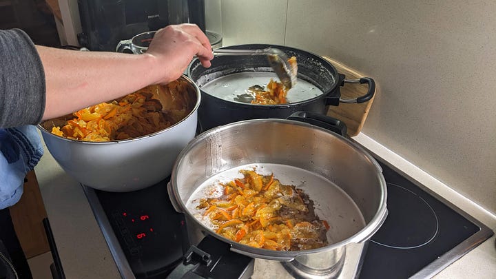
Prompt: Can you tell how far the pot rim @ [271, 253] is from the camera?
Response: Approx. 63.4 centimeters

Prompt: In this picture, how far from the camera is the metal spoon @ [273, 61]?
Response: Approx. 105.3 centimeters

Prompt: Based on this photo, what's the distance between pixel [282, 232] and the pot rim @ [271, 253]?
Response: Approx. 12.5 centimeters

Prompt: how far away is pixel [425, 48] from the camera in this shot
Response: Approx. 89.1 centimeters

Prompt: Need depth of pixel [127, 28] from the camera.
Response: Approx. 126.7 centimeters

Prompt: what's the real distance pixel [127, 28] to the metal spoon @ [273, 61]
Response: Approx. 39.9 centimeters

